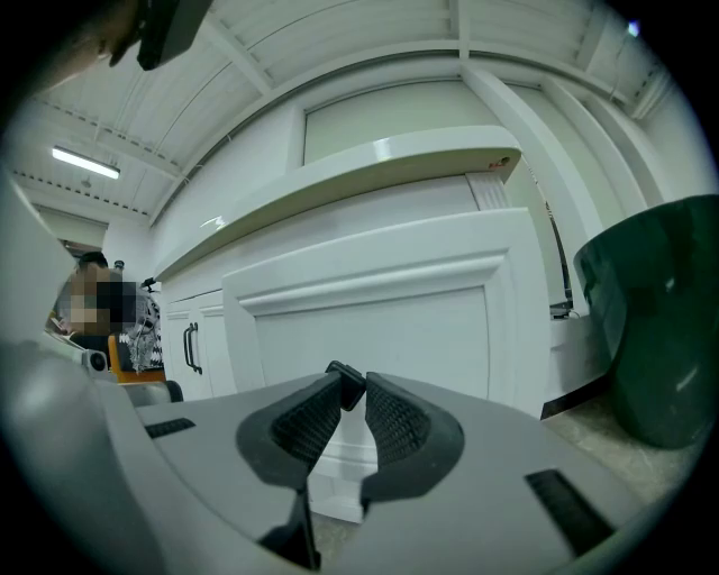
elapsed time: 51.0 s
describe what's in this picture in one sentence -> A fisheye view from a gripper with black textured jaws in front of an open white cabinet door, with a dark green container on the right and a seated person in the background on the left.
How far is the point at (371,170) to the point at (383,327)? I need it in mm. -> About 177 mm.
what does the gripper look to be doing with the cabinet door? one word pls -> Opening
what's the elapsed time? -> 51.0 s
